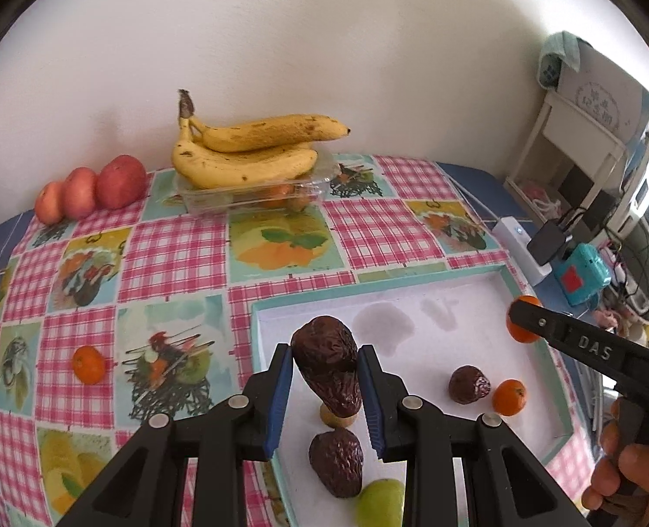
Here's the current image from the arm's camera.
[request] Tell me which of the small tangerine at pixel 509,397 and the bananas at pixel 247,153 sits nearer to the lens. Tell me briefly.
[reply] The small tangerine is closer.
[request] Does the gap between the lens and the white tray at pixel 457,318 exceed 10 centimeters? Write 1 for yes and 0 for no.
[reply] 1
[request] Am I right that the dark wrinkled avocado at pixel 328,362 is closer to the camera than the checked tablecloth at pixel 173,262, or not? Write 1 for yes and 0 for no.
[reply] 1
